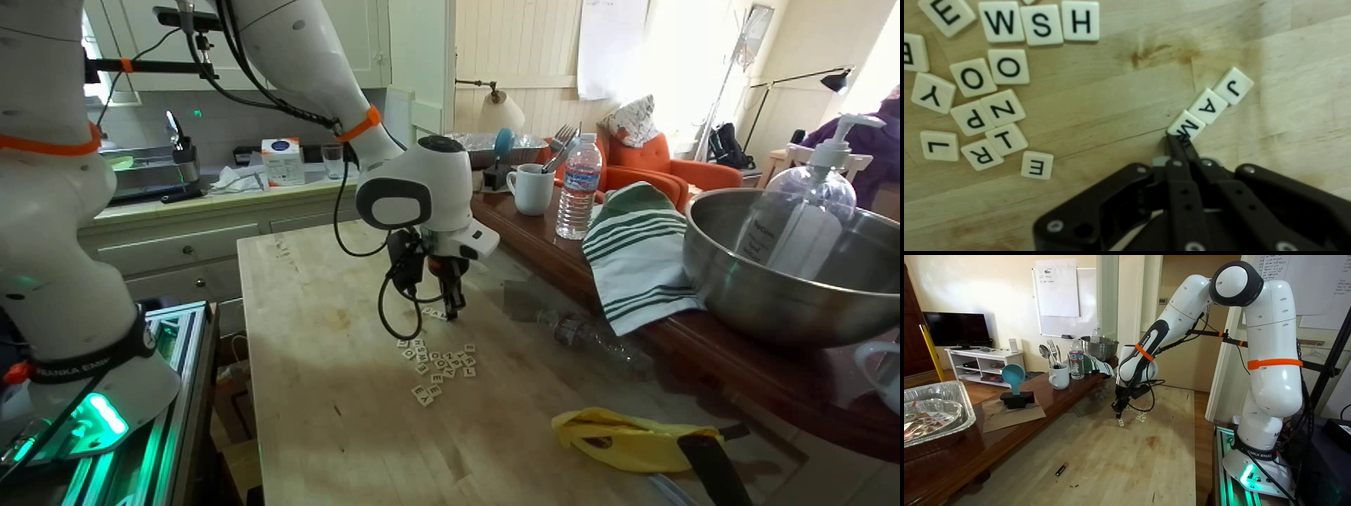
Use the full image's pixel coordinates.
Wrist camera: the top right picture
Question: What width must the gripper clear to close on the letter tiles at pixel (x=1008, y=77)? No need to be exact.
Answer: Approximately 2 centimetres.

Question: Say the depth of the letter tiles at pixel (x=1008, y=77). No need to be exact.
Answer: Roughly 14 centimetres.

